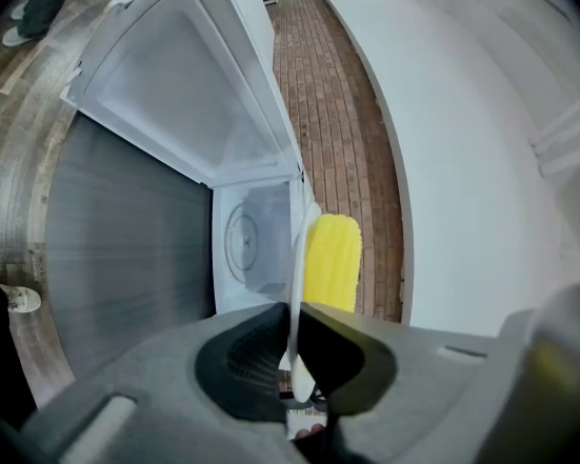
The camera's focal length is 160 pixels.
whats closer to the camera the corn at column 332, row 261 or the surface at column 422, row 251
the corn at column 332, row 261
From where the camera is, is the surface at column 370, row 323 the more distant one compared to the surface at column 366, row 199?
no
What's the extra depth of the surface at column 359, row 186 beyond the surface at column 206, row 201? Measure in centimetres.
36.7 centimetres
Looking at this photo, what's the depth of the surface at column 336, row 85? Measure in centimetres.
79.0 centimetres
Quick one: depth of the surface at column 167, row 126? Measure in centimetres.
17.3 centimetres
Between the surface at column 359, row 186 and the corn at column 332, row 261, what's the distance? Measure in centimetres.
73.7 centimetres
Judging from the image, how far is the surface at column 422, row 251 from the surface at column 366, row 199? Measure in centimetres.
35.7 centimetres
